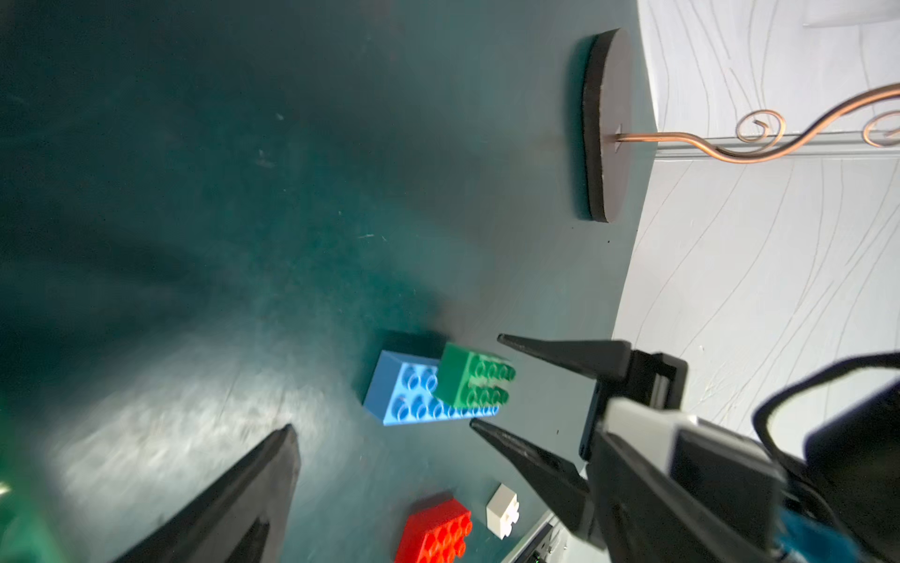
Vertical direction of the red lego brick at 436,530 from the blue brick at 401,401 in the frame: down
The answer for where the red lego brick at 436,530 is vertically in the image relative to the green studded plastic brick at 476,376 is down.
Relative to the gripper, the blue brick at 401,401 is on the left.
